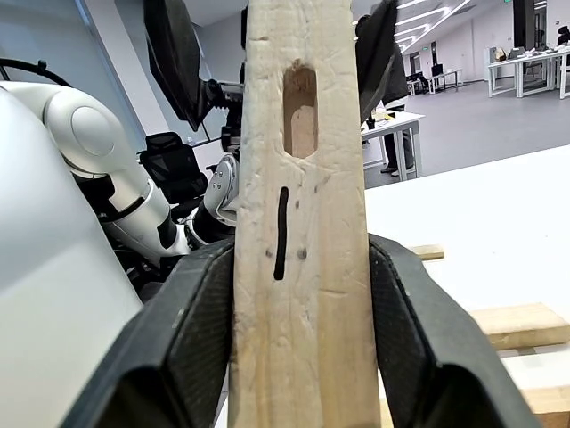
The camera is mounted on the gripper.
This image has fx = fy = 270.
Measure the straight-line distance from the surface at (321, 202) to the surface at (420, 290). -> 3.4 centimetres
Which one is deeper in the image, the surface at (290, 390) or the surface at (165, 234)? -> The surface at (165, 234)
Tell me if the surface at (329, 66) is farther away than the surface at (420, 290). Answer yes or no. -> Yes
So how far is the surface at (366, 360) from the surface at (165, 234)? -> 36.2 centimetres
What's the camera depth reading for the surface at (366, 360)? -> 7.2 centimetres
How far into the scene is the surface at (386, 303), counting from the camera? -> 6.7 centimetres
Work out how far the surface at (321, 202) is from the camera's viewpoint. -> 7.9 centimetres
